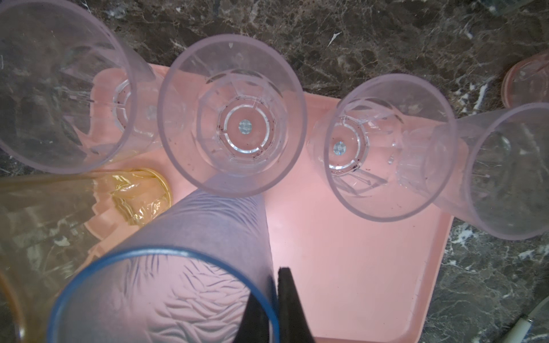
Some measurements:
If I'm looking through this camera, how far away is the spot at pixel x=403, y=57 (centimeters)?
About 19.9 cm.

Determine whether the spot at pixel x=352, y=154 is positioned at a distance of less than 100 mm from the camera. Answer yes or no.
No.

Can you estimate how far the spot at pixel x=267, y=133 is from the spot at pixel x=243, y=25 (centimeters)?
9.9 cm or so.

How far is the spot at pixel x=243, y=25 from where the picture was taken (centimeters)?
Somewhere near 18.6 cm.

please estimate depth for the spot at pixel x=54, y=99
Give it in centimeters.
The depth is 13.4 cm.

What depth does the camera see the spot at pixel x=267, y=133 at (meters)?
The depth is 0.197 m.

